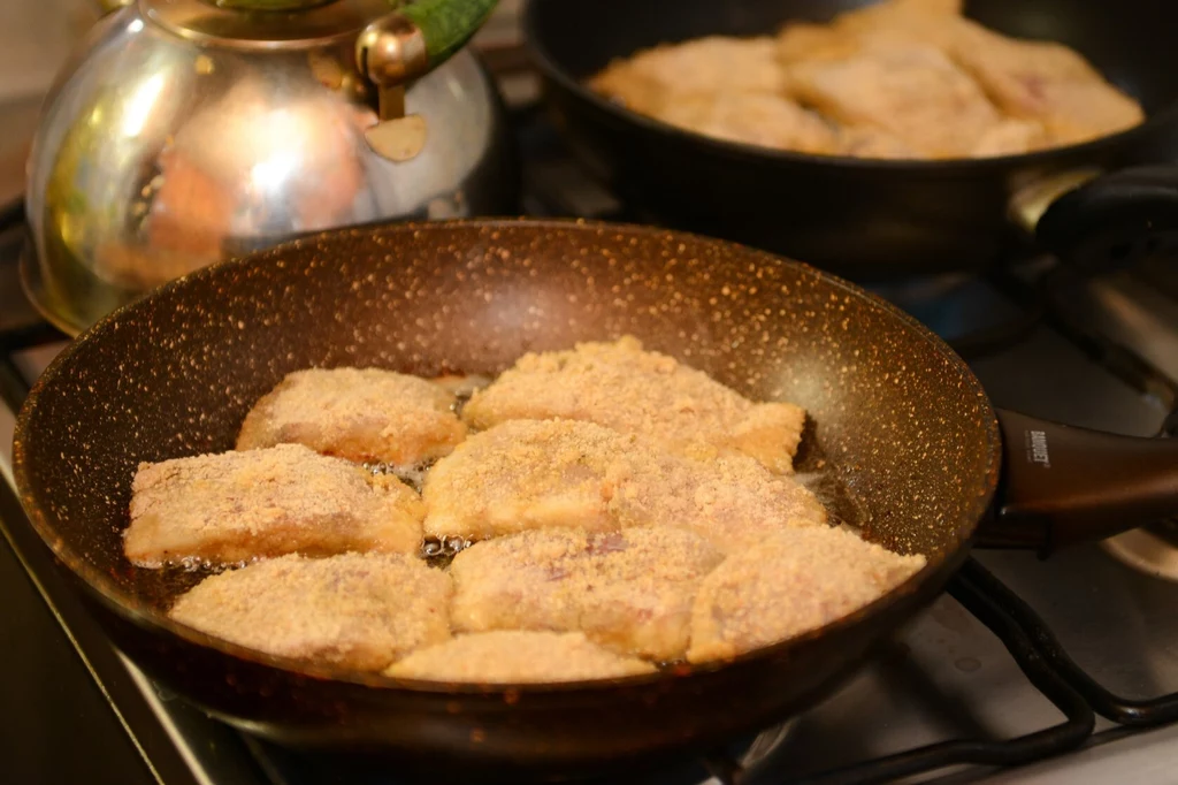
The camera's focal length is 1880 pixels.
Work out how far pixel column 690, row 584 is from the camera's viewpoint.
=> Estimated at 53.3 cm.
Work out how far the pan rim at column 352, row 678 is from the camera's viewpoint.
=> Estimated at 44.9 cm.
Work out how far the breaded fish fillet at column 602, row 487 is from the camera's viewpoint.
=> Estimated at 58.1 cm.
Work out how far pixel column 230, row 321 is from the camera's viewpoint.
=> Estimated at 63.1 cm.
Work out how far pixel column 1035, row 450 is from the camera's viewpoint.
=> Estimated at 54.5 cm.
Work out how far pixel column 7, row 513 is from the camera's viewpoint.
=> Estimated at 61.6 cm.
